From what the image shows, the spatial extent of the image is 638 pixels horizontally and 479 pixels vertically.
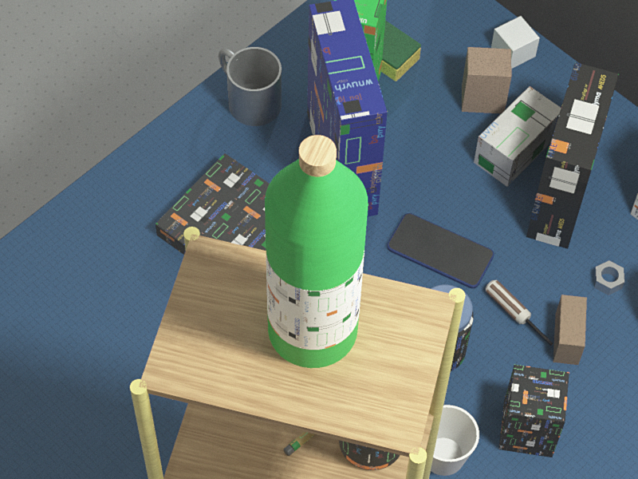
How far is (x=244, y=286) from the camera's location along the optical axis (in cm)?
157.9

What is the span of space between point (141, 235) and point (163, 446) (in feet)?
1.062

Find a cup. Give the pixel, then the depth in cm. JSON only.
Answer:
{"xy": [454, 441], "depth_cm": 209.3}

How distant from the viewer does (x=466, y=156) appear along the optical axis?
2326 millimetres

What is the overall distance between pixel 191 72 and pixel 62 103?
0.936ft

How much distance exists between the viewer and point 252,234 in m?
2.217

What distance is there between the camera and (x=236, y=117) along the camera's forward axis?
234.8 centimetres

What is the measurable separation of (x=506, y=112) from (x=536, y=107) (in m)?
0.045

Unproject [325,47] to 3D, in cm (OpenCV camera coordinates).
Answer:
(0.9, -25.3, 210.5)

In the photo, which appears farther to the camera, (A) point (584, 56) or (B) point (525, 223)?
(A) point (584, 56)

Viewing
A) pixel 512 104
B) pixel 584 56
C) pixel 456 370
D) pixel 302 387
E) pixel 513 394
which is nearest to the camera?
pixel 302 387

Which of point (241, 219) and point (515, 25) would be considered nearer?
point (241, 219)

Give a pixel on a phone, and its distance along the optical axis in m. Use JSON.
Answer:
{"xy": [440, 251], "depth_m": 2.235}

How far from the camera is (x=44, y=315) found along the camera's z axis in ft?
7.161

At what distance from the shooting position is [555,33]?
268.6cm

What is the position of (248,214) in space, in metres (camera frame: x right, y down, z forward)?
(-0.099, -0.035, 2.233)

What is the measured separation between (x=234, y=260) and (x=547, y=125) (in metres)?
0.815

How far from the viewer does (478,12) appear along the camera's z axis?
2462 millimetres

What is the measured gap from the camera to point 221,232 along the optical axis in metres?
2.217
